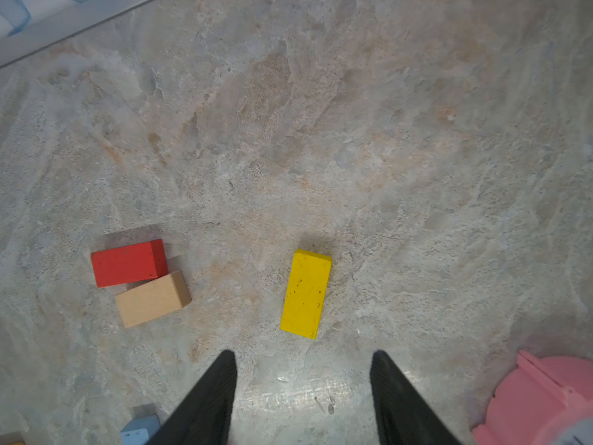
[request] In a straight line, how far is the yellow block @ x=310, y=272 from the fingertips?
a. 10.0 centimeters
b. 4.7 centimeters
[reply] a
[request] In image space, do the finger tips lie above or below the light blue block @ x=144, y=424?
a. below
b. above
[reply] b
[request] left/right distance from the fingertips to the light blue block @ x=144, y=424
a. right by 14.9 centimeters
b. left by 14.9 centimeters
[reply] b
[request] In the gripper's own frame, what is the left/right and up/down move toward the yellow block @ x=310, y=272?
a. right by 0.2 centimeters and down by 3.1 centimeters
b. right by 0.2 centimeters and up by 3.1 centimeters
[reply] a
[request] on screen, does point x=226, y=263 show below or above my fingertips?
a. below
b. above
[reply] b
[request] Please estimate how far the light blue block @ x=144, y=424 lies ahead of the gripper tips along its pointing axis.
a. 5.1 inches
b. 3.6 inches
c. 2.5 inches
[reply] c
